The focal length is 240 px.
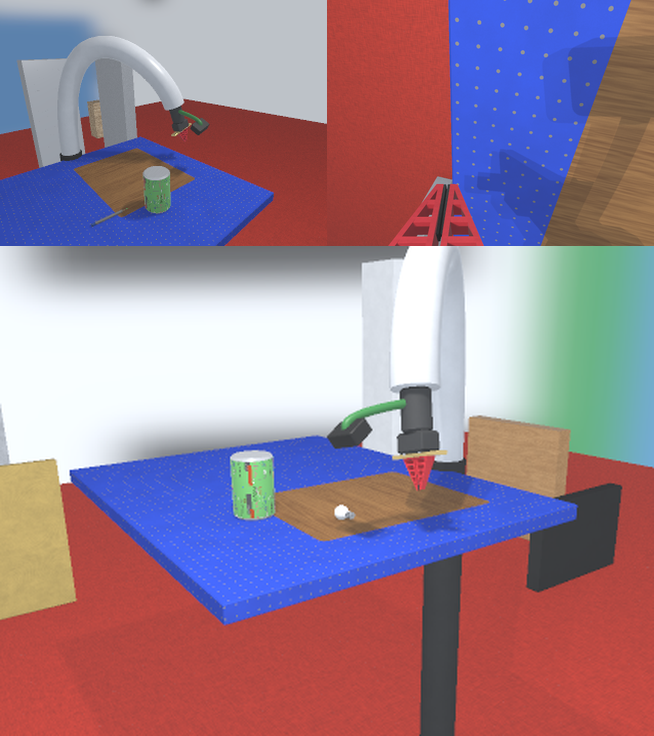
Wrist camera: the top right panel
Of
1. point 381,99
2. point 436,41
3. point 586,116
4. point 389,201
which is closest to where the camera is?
point 586,116

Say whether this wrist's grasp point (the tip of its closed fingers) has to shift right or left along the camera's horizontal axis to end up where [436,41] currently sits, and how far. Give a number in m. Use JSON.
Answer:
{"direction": "left", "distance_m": 0.241}

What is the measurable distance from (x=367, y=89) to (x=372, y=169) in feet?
2.232

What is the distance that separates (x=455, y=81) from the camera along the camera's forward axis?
0.183 meters

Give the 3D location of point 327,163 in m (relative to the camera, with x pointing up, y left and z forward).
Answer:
(-0.322, 1.293, 1.873)

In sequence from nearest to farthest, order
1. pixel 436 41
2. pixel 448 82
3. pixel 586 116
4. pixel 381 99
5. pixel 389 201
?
pixel 586 116 < pixel 436 41 < pixel 448 82 < pixel 381 99 < pixel 389 201

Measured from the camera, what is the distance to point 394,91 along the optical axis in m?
1.366

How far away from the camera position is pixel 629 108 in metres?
0.163

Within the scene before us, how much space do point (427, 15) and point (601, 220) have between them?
44.64 inches

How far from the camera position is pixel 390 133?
5.076 feet

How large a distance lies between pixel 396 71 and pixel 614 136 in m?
1.305

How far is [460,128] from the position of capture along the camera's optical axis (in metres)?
0.205

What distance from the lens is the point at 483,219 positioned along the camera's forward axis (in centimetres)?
26.3

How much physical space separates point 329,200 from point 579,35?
2.623 metres

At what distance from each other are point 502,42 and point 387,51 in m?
1.263

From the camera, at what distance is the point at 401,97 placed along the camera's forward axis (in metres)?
1.379

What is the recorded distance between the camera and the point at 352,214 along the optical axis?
7.152 ft

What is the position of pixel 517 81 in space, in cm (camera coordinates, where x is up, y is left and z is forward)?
(3.0, -2.0, 17.2)

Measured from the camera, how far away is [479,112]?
193 millimetres

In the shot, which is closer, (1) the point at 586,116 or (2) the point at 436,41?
(1) the point at 586,116

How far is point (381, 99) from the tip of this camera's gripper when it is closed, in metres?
1.452

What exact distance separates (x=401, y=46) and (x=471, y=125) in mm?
1171

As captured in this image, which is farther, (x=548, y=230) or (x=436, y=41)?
(x=436, y=41)

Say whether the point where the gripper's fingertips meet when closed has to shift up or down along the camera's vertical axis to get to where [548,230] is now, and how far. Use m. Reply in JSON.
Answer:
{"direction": "down", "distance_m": 0.077}

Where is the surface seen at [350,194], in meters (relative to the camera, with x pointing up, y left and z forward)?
(-0.609, 1.194, 2.020)

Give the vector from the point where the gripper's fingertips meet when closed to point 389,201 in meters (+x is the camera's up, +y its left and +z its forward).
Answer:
(-0.610, 0.806, 1.818)
